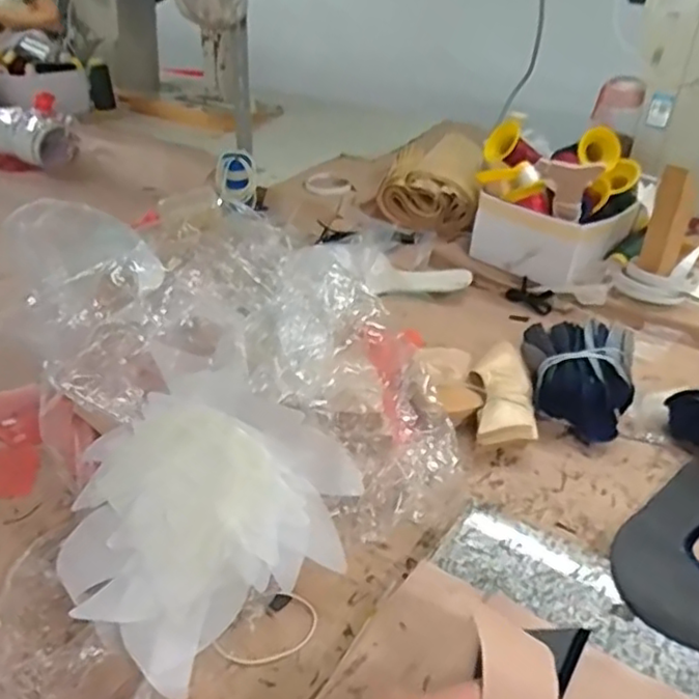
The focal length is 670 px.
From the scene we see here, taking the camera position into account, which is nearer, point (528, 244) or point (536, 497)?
point (536, 497)

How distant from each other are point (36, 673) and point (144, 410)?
22.2cm

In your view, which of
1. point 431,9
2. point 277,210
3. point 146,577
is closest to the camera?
point 146,577

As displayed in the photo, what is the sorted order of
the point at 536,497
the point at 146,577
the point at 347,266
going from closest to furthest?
the point at 146,577, the point at 536,497, the point at 347,266

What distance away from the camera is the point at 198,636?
18.37 inches

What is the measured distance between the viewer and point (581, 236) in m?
0.85

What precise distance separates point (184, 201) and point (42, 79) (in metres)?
0.59

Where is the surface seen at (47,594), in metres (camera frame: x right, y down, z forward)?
(-0.229, 0.186, 0.509)

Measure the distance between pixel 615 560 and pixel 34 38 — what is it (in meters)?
1.59

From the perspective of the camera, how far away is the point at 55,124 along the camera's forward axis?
1.27m

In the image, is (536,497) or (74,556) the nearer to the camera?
(74,556)

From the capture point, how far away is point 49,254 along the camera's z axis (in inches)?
26.94

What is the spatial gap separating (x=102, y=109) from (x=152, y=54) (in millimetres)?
234

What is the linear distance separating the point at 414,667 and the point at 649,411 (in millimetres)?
397

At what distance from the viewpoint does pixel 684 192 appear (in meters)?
0.78

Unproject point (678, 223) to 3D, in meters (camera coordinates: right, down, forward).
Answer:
(0.394, -0.151, 0.803)

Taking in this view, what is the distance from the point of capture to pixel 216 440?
22.19 inches

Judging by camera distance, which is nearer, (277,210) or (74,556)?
(74,556)

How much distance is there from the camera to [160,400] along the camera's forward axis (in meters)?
0.59

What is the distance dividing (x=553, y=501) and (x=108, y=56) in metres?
1.40

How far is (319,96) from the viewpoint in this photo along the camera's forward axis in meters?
1.55

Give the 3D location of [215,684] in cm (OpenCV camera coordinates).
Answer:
(-9.2, 23.0, 46.1)

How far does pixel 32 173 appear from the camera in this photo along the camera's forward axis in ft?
4.40
